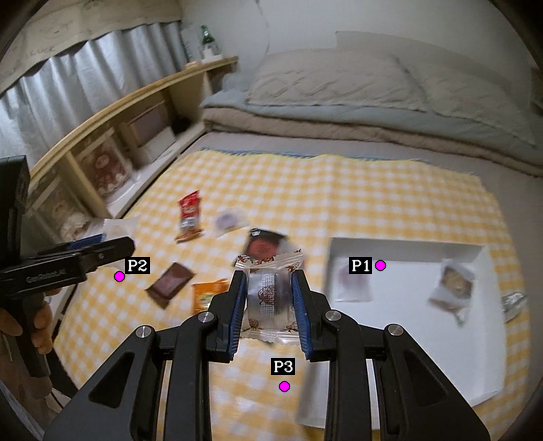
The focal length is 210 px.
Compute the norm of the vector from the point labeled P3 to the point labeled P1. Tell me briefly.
Estimated: 22.9 cm.
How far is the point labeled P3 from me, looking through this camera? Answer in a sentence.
It's about 20.6 cm away.
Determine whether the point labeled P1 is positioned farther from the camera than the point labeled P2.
nope
